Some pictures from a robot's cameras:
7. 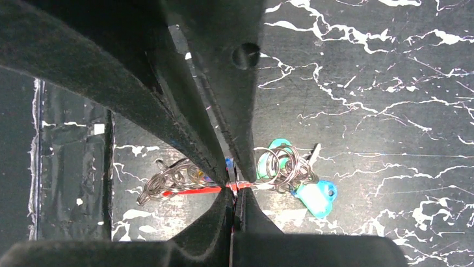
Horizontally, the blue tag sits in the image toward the right.
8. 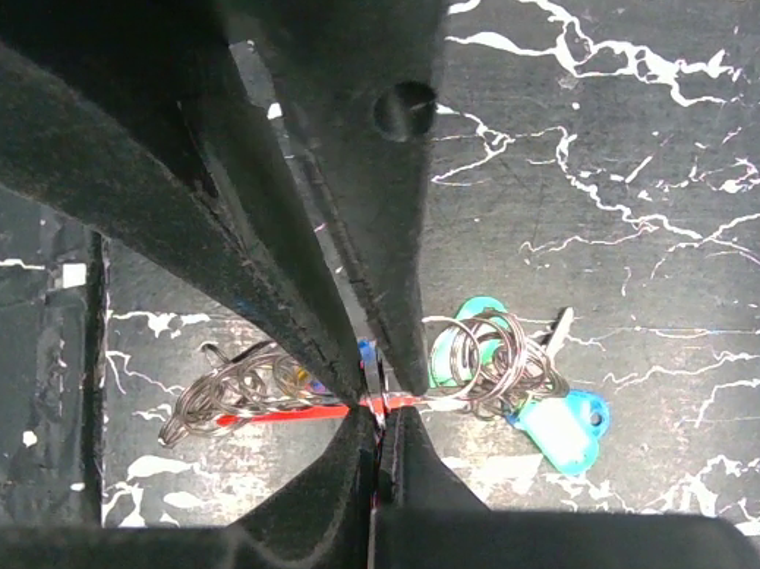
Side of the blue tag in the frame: right.
